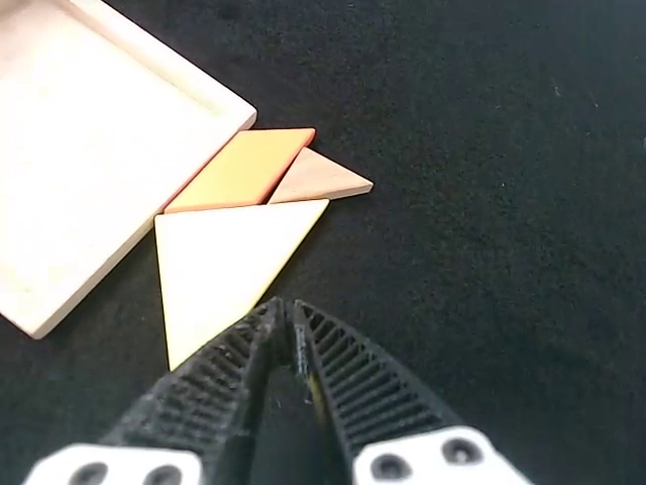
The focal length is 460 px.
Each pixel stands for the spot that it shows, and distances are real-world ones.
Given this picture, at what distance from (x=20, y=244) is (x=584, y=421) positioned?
227 mm

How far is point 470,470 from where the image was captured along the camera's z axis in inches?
2.91

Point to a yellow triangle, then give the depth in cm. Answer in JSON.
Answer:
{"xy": [227, 258], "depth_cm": 17.1}

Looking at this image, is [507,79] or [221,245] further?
[507,79]

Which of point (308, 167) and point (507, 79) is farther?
point (507, 79)

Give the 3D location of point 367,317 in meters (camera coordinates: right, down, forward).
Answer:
(0.020, 0.032, 0.181)

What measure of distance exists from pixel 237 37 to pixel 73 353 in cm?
15.2

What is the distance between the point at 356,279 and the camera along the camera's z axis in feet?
0.608

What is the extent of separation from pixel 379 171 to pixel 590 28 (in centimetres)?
19.8

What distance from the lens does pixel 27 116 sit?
174 mm

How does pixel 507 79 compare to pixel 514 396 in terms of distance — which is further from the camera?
pixel 507 79

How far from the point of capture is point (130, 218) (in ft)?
0.557

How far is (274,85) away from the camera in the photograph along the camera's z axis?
210 millimetres

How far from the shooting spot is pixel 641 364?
8.18 inches

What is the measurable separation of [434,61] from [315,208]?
0.381 ft

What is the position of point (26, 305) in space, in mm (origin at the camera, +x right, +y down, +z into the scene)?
(-94, 23, 149)

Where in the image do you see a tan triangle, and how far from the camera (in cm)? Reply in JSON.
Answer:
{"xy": [318, 179], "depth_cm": 19.5}

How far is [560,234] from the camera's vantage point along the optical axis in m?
0.223

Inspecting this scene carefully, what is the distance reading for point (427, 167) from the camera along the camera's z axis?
21.6 centimetres
